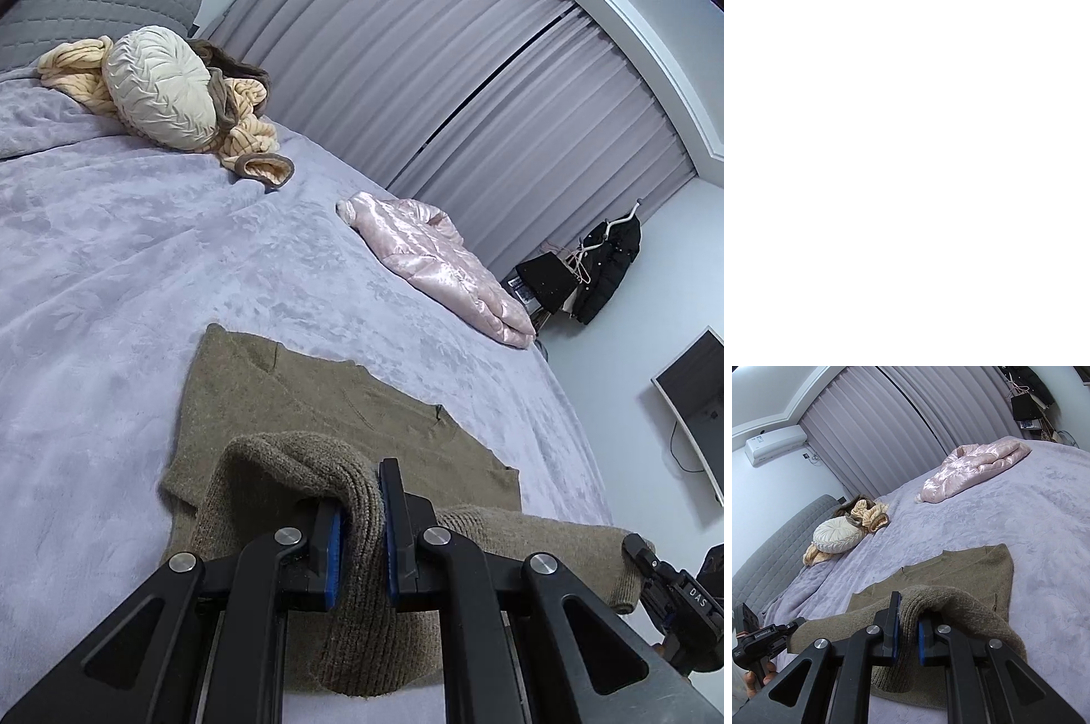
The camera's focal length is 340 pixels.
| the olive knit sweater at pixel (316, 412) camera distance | 12in |
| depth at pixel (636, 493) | 42in |
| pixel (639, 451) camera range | 45in |
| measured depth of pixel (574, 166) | 57in |
